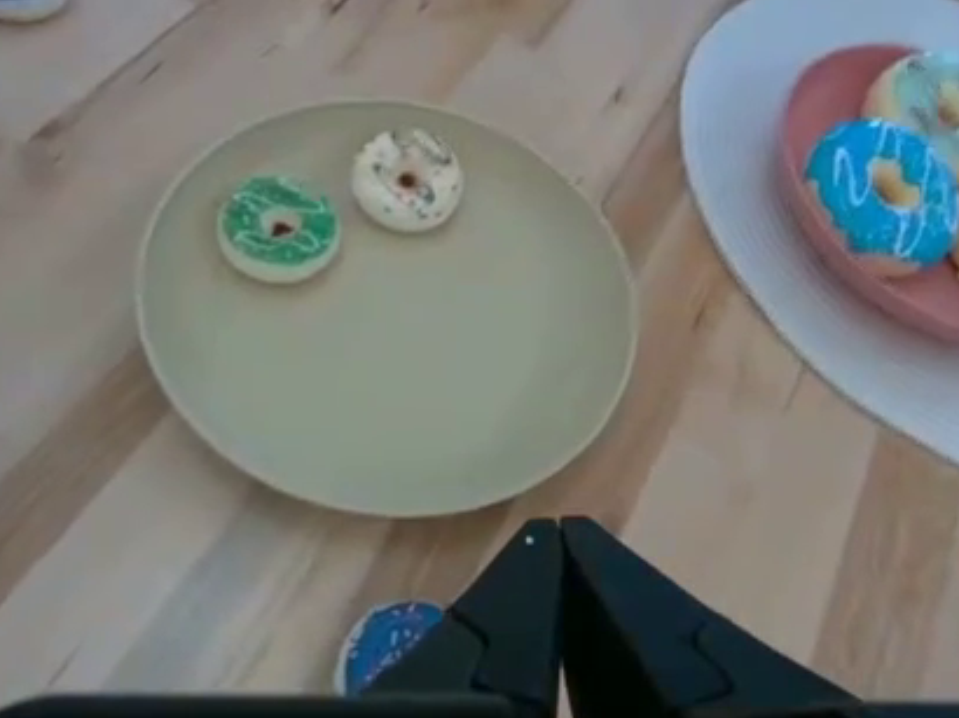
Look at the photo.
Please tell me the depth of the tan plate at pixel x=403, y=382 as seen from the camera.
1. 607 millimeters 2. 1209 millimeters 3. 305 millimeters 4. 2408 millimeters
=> 3. 305 millimeters
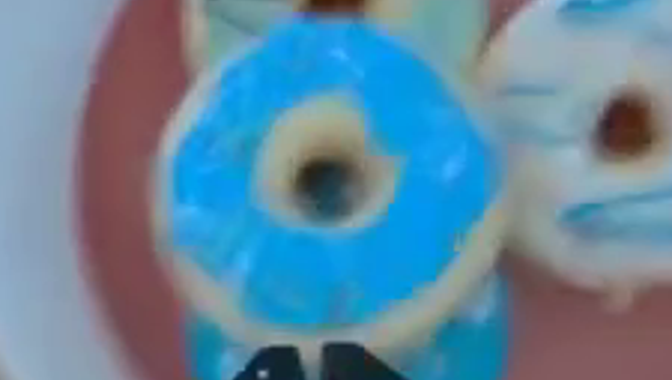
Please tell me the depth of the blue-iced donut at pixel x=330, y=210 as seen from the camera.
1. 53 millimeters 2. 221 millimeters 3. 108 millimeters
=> 2. 221 millimeters
